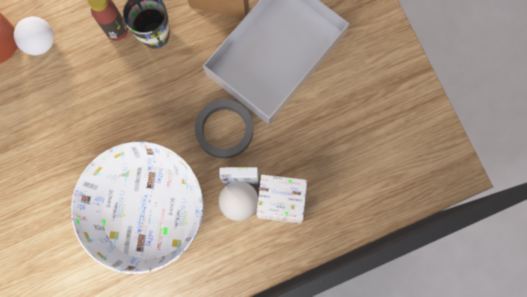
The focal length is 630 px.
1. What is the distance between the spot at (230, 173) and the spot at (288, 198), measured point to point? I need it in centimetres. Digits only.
10.4
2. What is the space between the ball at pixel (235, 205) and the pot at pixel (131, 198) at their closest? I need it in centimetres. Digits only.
2.9
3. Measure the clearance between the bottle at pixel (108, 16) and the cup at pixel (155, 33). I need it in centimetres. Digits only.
1.6
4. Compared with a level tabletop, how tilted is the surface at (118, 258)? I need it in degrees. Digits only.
71
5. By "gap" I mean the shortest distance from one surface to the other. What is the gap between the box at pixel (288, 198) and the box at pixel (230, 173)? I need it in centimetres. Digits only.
0.7
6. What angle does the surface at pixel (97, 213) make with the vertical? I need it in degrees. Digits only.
24
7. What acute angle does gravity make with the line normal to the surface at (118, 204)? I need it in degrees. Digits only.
0
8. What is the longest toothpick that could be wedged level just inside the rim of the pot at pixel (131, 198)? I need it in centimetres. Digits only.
20.4
